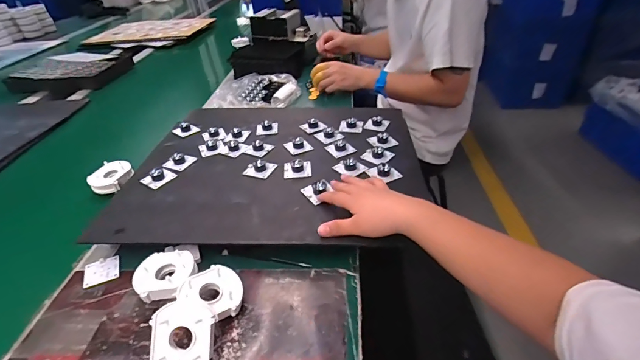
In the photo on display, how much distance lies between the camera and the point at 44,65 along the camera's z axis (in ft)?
3.700

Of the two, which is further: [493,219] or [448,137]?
[493,219]

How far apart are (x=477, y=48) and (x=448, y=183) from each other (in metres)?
0.972

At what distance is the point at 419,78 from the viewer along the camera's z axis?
0.892 metres

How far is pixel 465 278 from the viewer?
1.258ft

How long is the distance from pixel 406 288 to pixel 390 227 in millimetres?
487

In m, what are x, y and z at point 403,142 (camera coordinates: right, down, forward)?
(0.152, -0.069, 0.646)

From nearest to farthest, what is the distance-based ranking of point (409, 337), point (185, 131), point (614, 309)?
point (614, 309), point (185, 131), point (409, 337)

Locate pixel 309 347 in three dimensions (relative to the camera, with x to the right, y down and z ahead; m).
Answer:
(-0.011, 0.180, 0.378)

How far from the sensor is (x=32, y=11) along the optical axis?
1.771m

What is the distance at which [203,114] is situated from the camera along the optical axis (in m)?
0.838

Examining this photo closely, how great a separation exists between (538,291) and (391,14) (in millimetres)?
1032

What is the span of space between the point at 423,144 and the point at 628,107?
70.71 inches

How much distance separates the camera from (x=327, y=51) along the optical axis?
1.104m

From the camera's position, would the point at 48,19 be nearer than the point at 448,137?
No

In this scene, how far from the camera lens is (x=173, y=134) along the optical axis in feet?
2.357

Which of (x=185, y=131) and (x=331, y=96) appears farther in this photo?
(x=331, y=96)

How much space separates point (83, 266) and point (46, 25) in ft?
6.513

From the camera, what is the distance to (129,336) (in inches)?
15.75

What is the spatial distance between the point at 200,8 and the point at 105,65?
112.8 cm

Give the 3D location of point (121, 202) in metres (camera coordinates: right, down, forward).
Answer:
(-0.296, 0.033, 0.525)

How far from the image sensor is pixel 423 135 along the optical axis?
3.421ft

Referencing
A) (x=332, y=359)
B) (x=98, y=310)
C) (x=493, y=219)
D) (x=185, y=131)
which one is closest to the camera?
(x=332, y=359)
